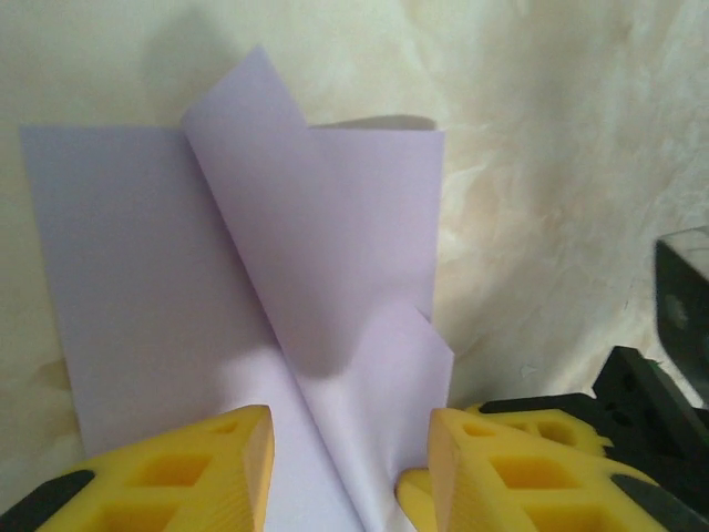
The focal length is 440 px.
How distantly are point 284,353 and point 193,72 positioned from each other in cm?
6.4

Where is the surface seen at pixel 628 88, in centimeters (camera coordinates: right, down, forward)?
(13.0, -8.4, 20.0)

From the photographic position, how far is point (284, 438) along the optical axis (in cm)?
11.3

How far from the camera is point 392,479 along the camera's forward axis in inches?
5.55

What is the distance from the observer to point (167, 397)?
9.1cm

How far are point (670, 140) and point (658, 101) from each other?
3.6cm

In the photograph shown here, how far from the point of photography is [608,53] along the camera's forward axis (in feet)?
0.590

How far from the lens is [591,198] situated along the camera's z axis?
19.9 centimetres

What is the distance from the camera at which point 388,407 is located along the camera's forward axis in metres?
0.135

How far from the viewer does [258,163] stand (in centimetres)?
9.0

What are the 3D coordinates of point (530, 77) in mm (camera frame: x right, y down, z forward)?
(63, -66, 148)

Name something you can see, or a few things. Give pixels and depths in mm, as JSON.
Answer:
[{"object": "paper", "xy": [334, 266], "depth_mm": 109}]

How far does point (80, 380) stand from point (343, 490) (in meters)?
0.086

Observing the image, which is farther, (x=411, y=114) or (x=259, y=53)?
(x=411, y=114)

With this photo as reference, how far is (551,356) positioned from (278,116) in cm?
17.9

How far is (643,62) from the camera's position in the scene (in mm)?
203

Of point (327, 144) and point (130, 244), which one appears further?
point (327, 144)
